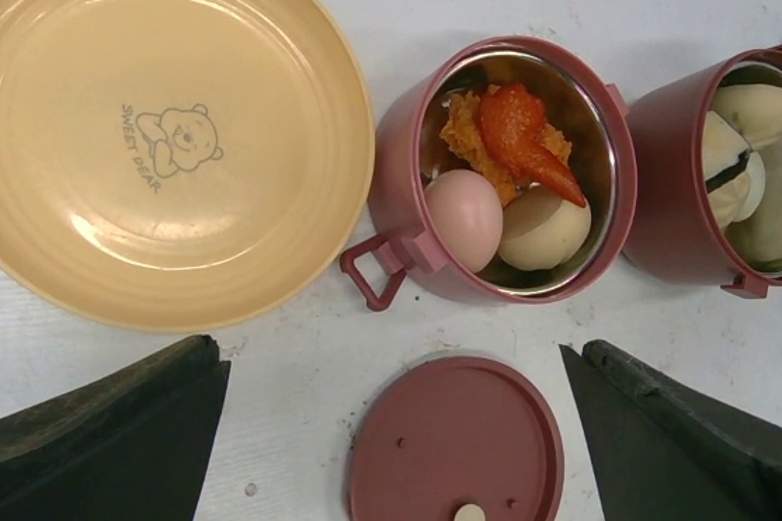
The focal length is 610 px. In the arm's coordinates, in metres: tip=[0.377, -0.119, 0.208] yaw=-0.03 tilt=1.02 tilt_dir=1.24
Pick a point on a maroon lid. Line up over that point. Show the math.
Maroon lid: at (458, 448)
Spot straight below the gripper: (255, 333)
Offset right in the picture ~ 0.124 m
Offset up in the picture ~ -0.070 m
Picture right, in the arm's axes = (cos(yaw), sin(yaw)) = (cos(-0.03), sin(-0.03)) = (1.000, -0.030)
Picture up, in the arm's axes = (-sin(yaw), cos(yaw)) = (0.030, 1.000)
Move = offset right * picture right + offset up * picture up = 0.124 * (1.000, -0.030) + (-0.070) * (0.030, 1.000) = (0.122, -0.074) m
Target = tip + move = (0.377, -0.119) + (0.122, -0.074) = (0.499, -0.193) m
Distance to move = sqrt(0.122**2 + (-0.074)**2) = 0.143 m
Lined up before moving (within 0.02 m)? 0.143 >= 0.02, so no
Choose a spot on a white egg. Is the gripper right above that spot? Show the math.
White egg: at (548, 223)
Spot straight below the gripper: (255, 333)
Offset right in the picture ~ 0.146 m
Offset up in the picture ~ 0.062 m
Picture right, in the arm's axes = (cos(yaw), sin(yaw)) = (cos(-0.03), sin(-0.03)) = (1.000, -0.030)
Picture up, in the arm's axes = (-sin(yaw), cos(yaw)) = (0.030, 1.000)
Move = offset right * picture right + offset up * picture up = 0.146 * (1.000, -0.030) + 0.062 * (0.030, 1.000) = (0.148, 0.058) m
Target = tip + move = (0.377, -0.119) + (0.148, 0.058) = (0.525, -0.061) m
Distance to move = sqrt(0.148**2 + 0.058**2) = 0.159 m
Lined up (within 0.02 m)? 0.159 >= 0.02, so no
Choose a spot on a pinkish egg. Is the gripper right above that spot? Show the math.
Pinkish egg: at (461, 195)
Spot straight below the gripper: (255, 333)
Offset right in the picture ~ 0.101 m
Offset up in the picture ~ 0.076 m
Picture right, in the arm's axes = (cos(yaw), sin(yaw)) = (cos(-0.03), sin(-0.03)) = (1.000, -0.030)
Picture up, in the arm's axes = (-sin(yaw), cos(yaw)) = (0.030, 1.000)
Move = offset right * picture right + offset up * picture up = 0.101 * (1.000, -0.030) + 0.076 * (0.030, 1.000) = (0.103, 0.073) m
Target = tip + move = (0.377, -0.119) + (0.103, 0.073) = (0.480, -0.046) m
Distance to move = sqrt(0.103**2 + 0.073**2) = 0.126 m
Lined up (within 0.02 m)? 0.126 >= 0.02, so no
